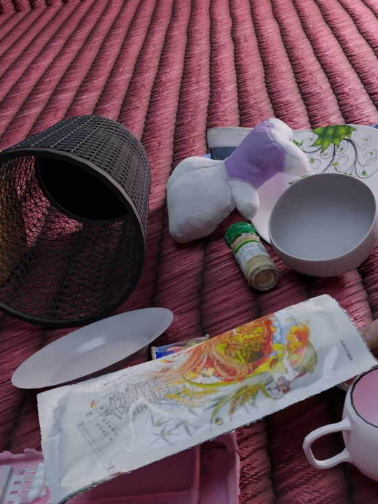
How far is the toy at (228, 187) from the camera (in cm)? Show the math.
Endpoints: (168, 226), (308, 158)
Physical size ≈ 21.0 cm
Apparent size = sqrt((308 - 168)^2 + (226 - 158)^2) = 156 px
Focal length ≈ 640 px
Distance from the camera = focal length * physical size / apparent size = 640 * 21.0 / 156 = 86.2 cm
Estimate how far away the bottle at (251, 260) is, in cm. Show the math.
Endpoints: (233, 224), (270, 289)
Physical size ≈ 9.2 cm
Apparent size = sqrt((270 - 233)^2 + (289 - 224)^2) = 75 px
Distance from the camera = focal length * physical size / apparent size = 640 * 9.2 / 75 = 78.5 cm
